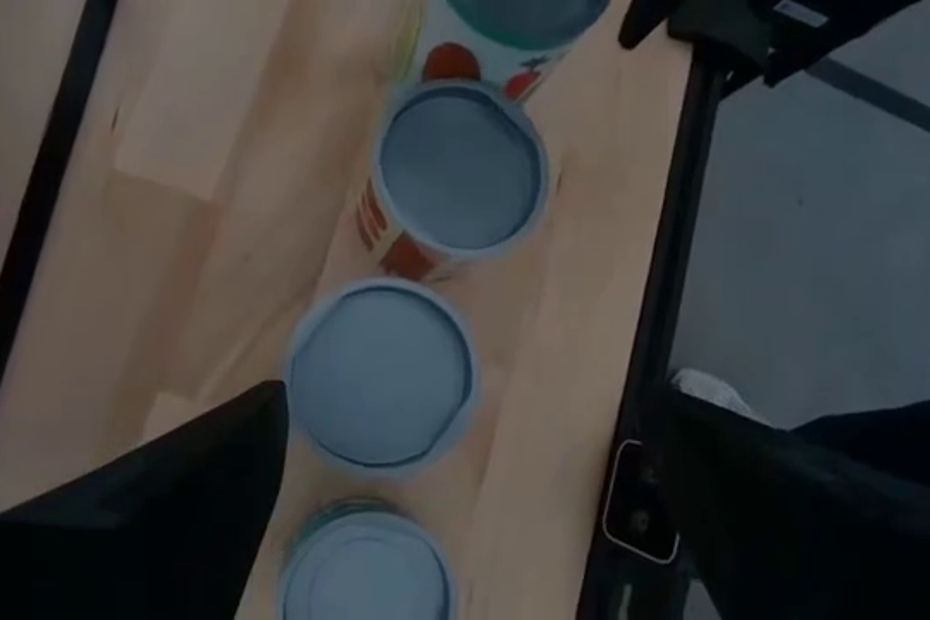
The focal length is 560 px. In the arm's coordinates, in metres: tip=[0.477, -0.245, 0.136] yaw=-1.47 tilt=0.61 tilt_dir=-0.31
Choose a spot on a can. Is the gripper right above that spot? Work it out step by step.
Can: pixel (381, 374)
Where the gripper would land: (388, 420)
Gap right in the picture ≈ -0.003 m
Gap up in the picture ≈ 0.015 m
Picture right, in the arm's axes = (cos(yaw), sin(yaw)) = (cos(-1.47), sin(-1.47)) = (0.101, -0.995)
Picture up, in the arm's axes = (-sin(yaw), cos(yaw)) = (0.995, 0.101)
Move = gap right × picture right + gap up × picture up = -0.003 × (0.101, -0.995) + 0.015 × (0.995, 0.101) = (0.015, 0.005) m
Goal = tip + move = (0.477, -0.245) + (0.015, 0.005) = (0.492, -0.240) m
Length of the move = √(0.015² + 0.005²) = 0.016 m
Lined up (within 0.02 m)? 0.016 < 0.02, so yes
